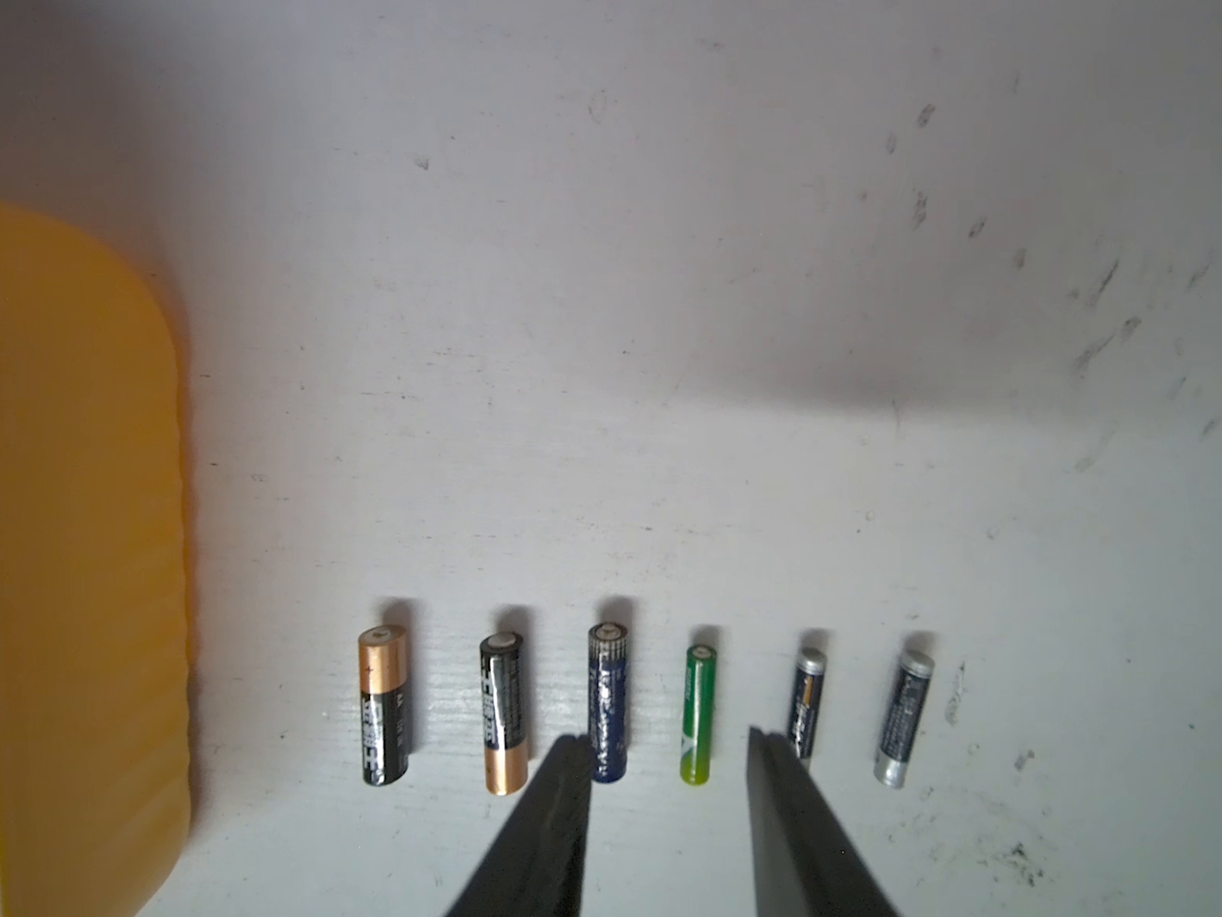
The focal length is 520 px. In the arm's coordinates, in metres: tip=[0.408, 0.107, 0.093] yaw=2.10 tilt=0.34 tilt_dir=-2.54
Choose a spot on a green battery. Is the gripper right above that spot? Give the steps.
Green battery: pixel (701, 656)
Going straight down, the gripper lands at: (670, 594)
Error right in the picture ≈ 0.010 m
Error up in the picture ≈ -0.018 m
Picture right, in the arm's axes = (cos(yaw), sin(yaw)) = (cos(2.10), sin(2.10)) = (-0.505, 0.863)
Picture up, in the arm's axes = (-sin(yaw), cos(yaw)) = (-0.863, -0.505)
Move = error right × picture right + error up × picture up = 0.010 × (-0.505, 0.863) + (-0.018) × (-0.863, -0.505) = (0.010, 0.018) m
Target = tip + move = (0.408, 0.107) + (0.010, 0.018) = (0.418, 0.125) m
Length of the move = √(0.010² + 0.018²) = 0.021 m
Lined up (within 0.02 m)? 0.021 ≥ 0.02, so no
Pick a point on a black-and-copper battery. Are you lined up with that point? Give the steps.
Black-and-copper battery: pixel (385, 639)
Going straight down, the gripper lands at: (670, 594)
Error right in the picture ≈ -0.092 m
Error up in the picture ≈ -0.013 m
Picture right, in the arm's axes = (cos(yaw), sin(yaw)) = (cos(2.10), sin(2.10)) = (-0.505, 0.863)
Picture up, in the arm's axes = (-sin(yaw), cos(yaw)) = (-0.863, -0.505)
Move = error right × picture right + error up × picture up = -0.092 × (-0.505, 0.863) + (-0.013) × (-0.863, -0.505) = (0.058, -0.073) m
Target = tip + move = (0.408, 0.107) + (0.058, -0.073) = (0.466, 0.034) m
Length of the move = √(0.058² + (-0.073)²) = 0.093 m
Lined up (within 0.02 m)? 0.093 ≥ 0.02, so no
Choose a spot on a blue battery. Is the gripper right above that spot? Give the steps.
Blue battery: pixel (609, 636)
Going straight down, the gripper lands at: (670, 594)
Error right in the picture ≈ -0.019 m
Error up in the picture ≈ -0.011 m
Picture right, in the arm's axes = (cos(yaw), sin(yaw)) = (cos(2.10), sin(2.10)) = (-0.505, 0.863)
Picture up, in the arm's axes = (-sin(yaw), cos(yaw)) = (-0.863, -0.505)
Move = error right × picture right + error up × picture up = -0.019 × (-0.505, 0.863) + (-0.011) × (-0.863, -0.505) = (0.019, -0.011) m
Target = tip + move = (0.408, 0.107) + (0.019, -0.011) = (0.427, 0.096) m
Length of the move = √(0.019² + (-0.011)²) = 0.022 m
Lined up (within 0.02 m)? 0.022 ≥ 0.02, so no
